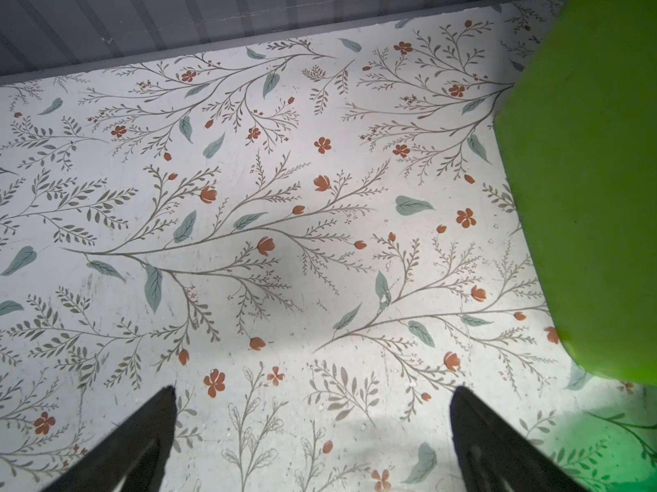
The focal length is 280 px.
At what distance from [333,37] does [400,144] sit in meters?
0.151

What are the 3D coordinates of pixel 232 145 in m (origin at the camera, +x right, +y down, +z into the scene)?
(-0.096, -0.093, 0.268)

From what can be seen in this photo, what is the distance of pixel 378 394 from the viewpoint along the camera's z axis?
0.199 metres

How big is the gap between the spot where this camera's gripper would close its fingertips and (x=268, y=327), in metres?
0.126

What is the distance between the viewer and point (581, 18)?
17.6 centimetres

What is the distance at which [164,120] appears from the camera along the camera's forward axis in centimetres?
27.7

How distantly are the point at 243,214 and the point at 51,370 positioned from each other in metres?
0.186

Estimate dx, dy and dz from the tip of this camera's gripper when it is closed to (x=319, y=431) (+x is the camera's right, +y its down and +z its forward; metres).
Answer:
(0.000, 0.069, 0.097)

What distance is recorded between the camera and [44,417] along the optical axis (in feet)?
0.626

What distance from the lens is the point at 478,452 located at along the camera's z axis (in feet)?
0.266

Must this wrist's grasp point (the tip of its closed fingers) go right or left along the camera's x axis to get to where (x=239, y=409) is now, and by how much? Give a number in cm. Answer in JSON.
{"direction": "left", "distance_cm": 5.7}

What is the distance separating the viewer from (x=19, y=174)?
0.257m

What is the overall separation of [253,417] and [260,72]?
1.016 ft

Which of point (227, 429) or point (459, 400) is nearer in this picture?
point (459, 400)

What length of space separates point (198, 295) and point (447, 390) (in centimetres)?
20.0

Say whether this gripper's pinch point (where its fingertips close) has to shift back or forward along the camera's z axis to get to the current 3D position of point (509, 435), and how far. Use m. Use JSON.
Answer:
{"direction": "back", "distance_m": 0.020}

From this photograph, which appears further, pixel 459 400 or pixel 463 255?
pixel 463 255

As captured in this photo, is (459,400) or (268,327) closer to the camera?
(459,400)

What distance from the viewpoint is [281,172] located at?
0.258 metres

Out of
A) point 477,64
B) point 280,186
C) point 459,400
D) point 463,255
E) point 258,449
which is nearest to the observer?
point 459,400

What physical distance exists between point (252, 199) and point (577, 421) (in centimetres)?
28.4

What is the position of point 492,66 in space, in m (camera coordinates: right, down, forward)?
(0.168, -0.174, 0.298)

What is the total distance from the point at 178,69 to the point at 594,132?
370 mm

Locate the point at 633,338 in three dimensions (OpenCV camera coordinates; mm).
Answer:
(164, 47, 160)

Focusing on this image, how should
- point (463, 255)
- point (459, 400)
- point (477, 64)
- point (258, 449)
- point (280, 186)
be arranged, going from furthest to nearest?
point (477, 64) → point (280, 186) → point (463, 255) → point (258, 449) → point (459, 400)

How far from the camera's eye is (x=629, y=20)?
150 mm

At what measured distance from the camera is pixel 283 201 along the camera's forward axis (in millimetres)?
248
